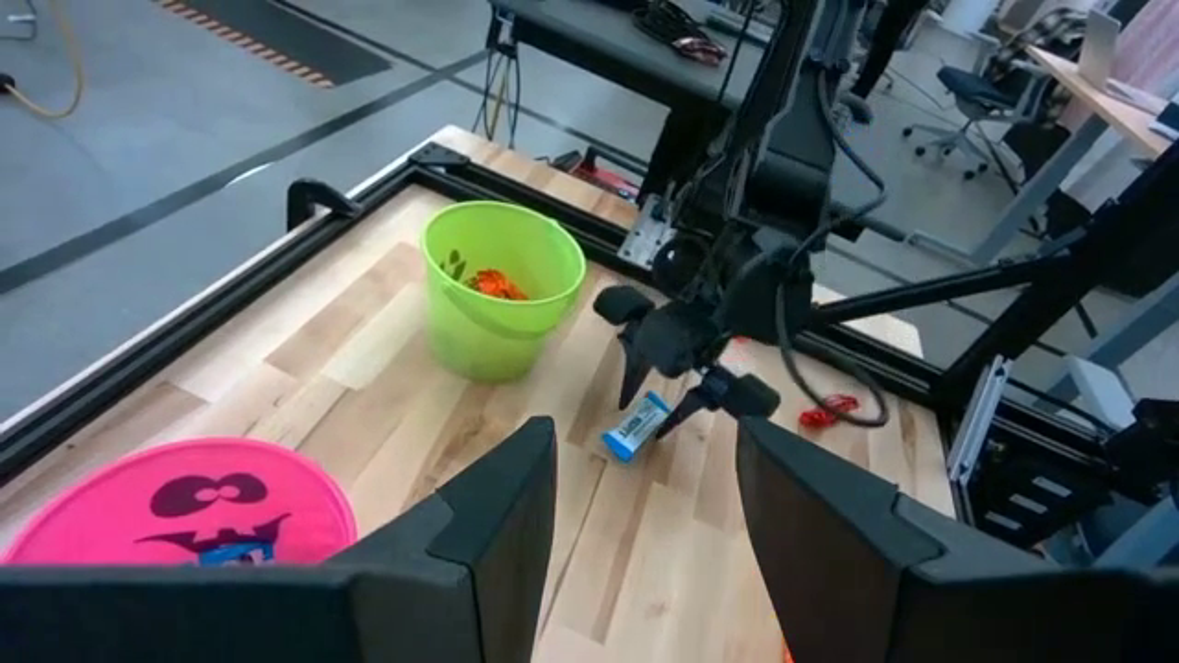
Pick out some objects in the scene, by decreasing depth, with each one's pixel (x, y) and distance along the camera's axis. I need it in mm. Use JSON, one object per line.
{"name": "office chair", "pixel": [977, 98], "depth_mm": 4440}
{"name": "laptop", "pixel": [1097, 56], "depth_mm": 2567}
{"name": "red candy wrapper", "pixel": [811, 418], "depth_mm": 654}
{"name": "orange candy wrapper", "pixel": [490, 282], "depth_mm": 570}
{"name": "green bucket", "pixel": [479, 337], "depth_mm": 513}
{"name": "pink plastic lid", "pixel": [203, 500], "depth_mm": 346}

